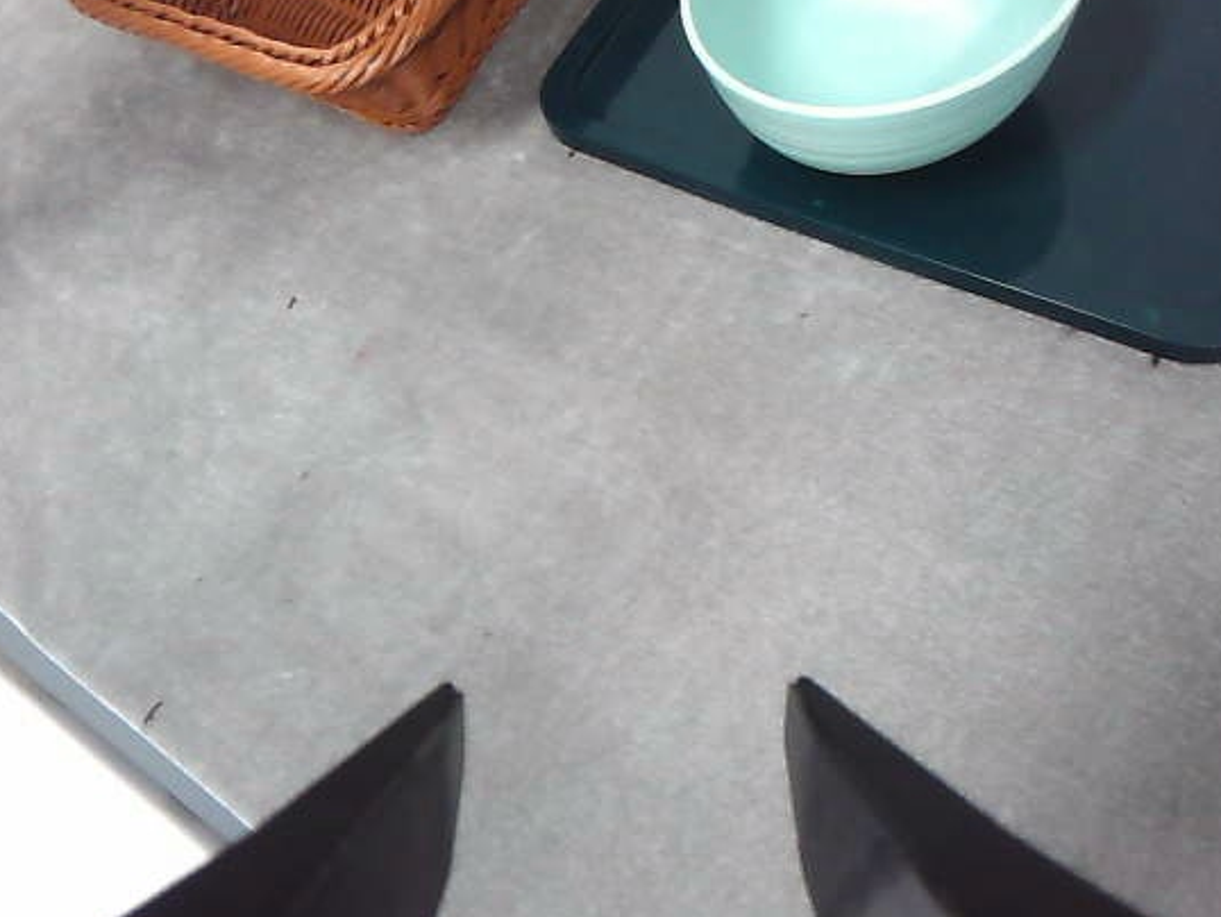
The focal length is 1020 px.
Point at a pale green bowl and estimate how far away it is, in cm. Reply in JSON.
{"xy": [865, 51], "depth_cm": 36.2}
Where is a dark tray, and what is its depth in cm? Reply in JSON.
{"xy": [1142, 209], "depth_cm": 31.2}
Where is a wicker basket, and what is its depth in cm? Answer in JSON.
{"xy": [423, 30], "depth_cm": 35.5}
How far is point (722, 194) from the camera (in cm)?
35.9
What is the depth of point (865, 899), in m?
0.092
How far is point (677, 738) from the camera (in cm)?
28.9
